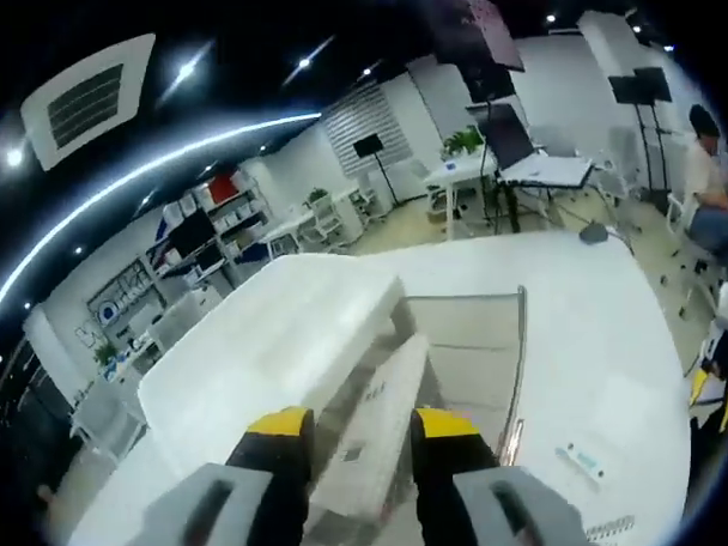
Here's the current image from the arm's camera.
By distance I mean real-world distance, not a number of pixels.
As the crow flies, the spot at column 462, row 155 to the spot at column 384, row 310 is 3.1 meters.
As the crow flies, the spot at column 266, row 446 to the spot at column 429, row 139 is 4.8 meters.
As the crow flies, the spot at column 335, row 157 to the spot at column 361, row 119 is 1.0 meters.
